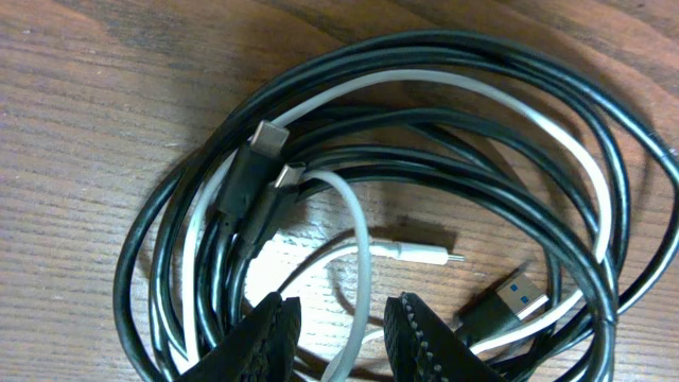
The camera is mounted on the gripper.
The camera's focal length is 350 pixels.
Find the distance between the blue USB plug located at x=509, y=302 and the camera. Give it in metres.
0.13 meters
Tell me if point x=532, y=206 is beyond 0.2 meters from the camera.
No
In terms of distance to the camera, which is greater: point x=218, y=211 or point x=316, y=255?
Point x=316, y=255
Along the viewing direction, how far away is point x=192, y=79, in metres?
0.09 meters
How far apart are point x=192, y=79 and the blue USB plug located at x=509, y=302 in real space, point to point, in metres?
0.13 meters
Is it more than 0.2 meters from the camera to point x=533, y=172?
No
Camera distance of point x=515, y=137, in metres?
0.11 meters
